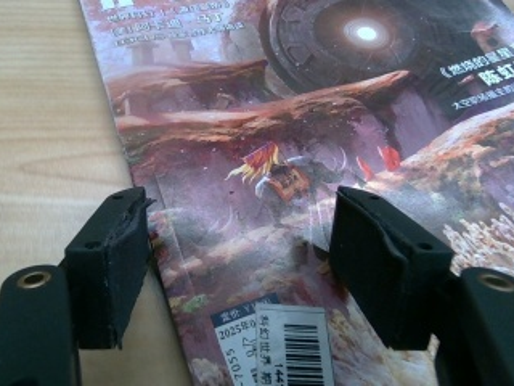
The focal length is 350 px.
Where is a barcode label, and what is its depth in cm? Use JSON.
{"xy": [293, 344], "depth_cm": 8.9}
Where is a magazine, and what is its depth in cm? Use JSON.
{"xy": [286, 98], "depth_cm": 14.0}
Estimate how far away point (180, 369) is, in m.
0.088
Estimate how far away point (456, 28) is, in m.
0.172
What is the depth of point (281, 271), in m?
0.097
